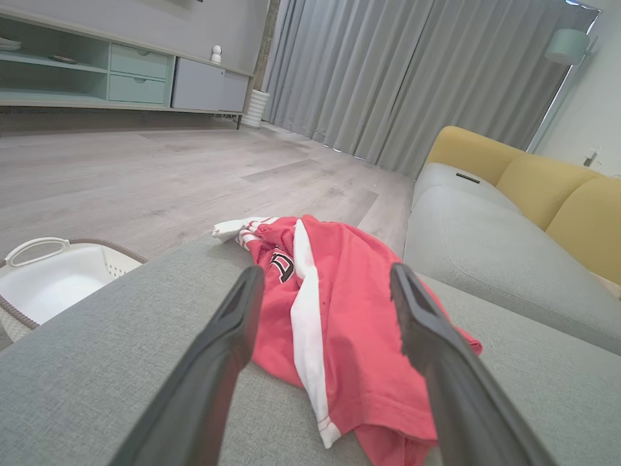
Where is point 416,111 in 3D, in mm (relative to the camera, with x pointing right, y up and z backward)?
(1208, 1377, -3574)

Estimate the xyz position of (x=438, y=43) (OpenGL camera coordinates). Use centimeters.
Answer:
(135.6, 200.3, -330.9)

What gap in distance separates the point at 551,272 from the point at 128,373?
928 mm

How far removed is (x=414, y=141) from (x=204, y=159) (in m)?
2.613

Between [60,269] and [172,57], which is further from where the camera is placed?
[172,57]

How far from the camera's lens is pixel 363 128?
3.795 m

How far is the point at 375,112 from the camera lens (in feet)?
12.134

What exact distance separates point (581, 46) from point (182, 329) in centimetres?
371.0

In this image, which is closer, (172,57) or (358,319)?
(358,319)

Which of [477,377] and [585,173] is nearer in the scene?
[477,377]

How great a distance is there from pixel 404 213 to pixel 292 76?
99.53 inches

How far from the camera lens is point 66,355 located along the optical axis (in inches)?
9.07

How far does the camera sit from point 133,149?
1.750m

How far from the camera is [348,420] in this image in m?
0.206

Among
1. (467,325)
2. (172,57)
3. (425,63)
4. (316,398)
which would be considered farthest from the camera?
(425,63)

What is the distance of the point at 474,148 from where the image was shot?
2.706 meters

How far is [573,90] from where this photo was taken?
2721 mm

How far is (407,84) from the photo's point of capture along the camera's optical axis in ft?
11.532

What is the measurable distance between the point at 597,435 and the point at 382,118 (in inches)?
149.08

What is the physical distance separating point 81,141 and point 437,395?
2.005 metres

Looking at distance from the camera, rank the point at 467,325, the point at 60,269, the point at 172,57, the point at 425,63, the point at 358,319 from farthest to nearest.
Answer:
the point at 425,63 > the point at 172,57 > the point at 60,269 > the point at 467,325 > the point at 358,319

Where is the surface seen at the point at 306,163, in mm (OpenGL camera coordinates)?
(-28, 591, -2724)

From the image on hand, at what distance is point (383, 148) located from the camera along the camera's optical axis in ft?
12.468
